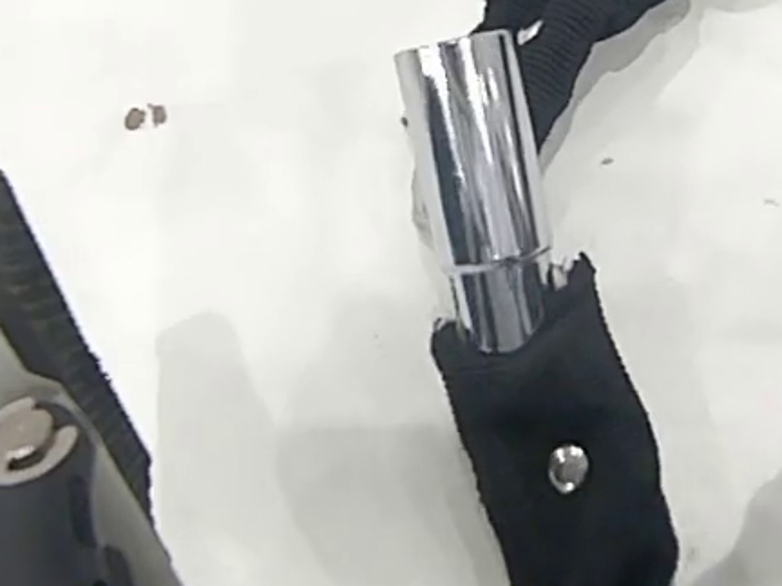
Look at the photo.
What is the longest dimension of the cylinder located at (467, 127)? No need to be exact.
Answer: Approx. 5cm
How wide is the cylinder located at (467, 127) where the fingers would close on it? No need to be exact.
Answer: Approx. 2cm
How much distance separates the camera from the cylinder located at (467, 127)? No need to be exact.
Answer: Approx. 13cm
